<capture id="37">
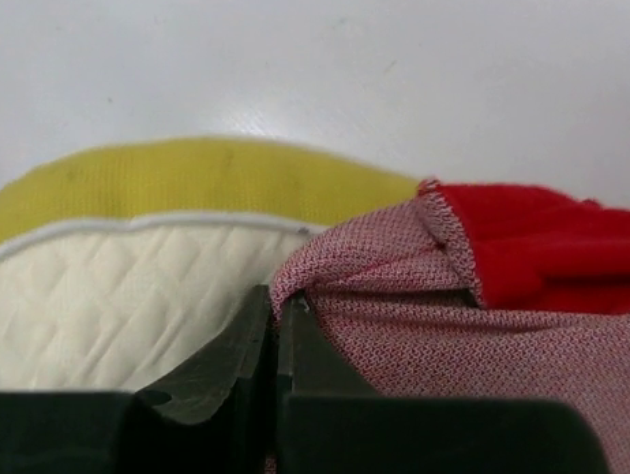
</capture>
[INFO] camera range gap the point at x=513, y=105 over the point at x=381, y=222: 30.5 centimetres.
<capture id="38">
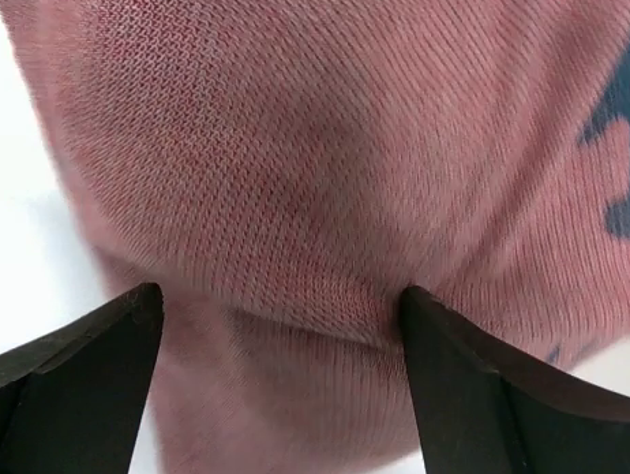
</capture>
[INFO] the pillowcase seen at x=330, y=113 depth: 12.7 centimetres.
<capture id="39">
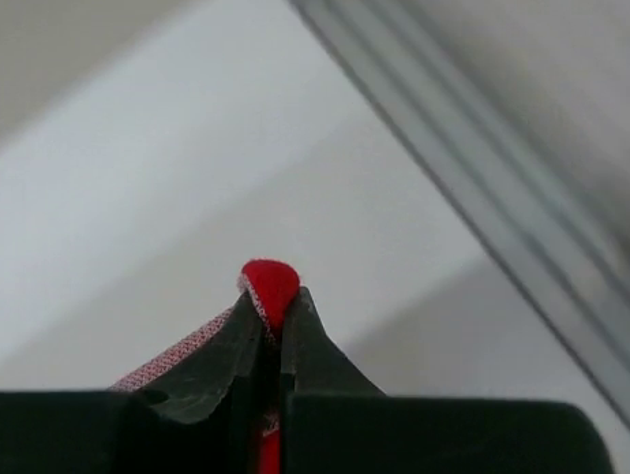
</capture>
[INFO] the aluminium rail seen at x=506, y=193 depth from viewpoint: 41.6 centimetres.
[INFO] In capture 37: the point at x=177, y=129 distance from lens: 48.6 centimetres.
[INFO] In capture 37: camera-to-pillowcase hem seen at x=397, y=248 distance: 14.9 centimetres.
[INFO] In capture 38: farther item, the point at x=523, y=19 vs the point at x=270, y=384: The point at x=270, y=384.
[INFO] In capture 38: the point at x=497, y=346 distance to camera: 10.0 centimetres.
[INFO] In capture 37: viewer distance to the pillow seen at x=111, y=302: 14.7 centimetres.
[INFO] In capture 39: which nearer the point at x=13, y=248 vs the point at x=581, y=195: The point at x=581, y=195.
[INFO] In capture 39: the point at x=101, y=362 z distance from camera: 45.2 centimetres.
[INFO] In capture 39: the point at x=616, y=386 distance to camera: 36.4 centimetres.
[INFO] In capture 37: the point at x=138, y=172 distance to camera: 16.2 centimetres.
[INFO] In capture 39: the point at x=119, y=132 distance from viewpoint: 51.1 centimetres.
